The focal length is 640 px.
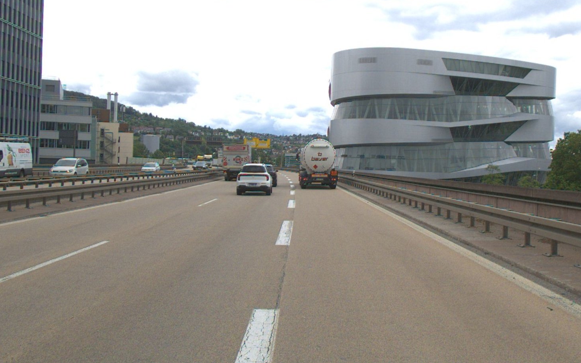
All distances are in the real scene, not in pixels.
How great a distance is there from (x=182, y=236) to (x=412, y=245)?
4.98 metres

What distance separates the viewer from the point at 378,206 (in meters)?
24.9

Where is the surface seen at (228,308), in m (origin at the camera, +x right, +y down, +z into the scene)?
(-0.68, 1.32, 7.05)

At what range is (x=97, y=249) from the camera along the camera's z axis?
11.9 m

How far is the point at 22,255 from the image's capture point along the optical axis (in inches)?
437

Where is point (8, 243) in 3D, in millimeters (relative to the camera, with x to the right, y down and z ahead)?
(-5535, 1157, 12690)

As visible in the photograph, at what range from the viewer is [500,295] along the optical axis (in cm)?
789

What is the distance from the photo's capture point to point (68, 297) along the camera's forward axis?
7.54 m

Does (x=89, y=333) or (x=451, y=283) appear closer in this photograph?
(x=89, y=333)

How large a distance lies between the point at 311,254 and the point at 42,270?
4.52 m

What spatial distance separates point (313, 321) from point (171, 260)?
4691 millimetres

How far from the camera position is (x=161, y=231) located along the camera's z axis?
1514 centimetres

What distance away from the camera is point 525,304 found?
7.39 meters

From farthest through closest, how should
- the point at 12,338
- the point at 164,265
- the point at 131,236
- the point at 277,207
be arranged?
the point at 277,207 → the point at 131,236 → the point at 164,265 → the point at 12,338

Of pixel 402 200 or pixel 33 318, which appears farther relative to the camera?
pixel 402 200

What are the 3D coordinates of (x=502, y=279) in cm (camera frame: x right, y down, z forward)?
(299, 131, 904)

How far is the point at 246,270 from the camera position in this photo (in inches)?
380

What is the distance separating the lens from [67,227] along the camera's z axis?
1604cm

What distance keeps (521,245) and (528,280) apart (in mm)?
3614

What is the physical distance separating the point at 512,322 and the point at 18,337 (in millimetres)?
4731

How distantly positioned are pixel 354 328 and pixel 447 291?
7.75 ft

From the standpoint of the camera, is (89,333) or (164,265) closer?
(89,333)

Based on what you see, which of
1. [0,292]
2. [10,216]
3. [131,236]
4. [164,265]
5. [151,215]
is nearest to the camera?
[0,292]
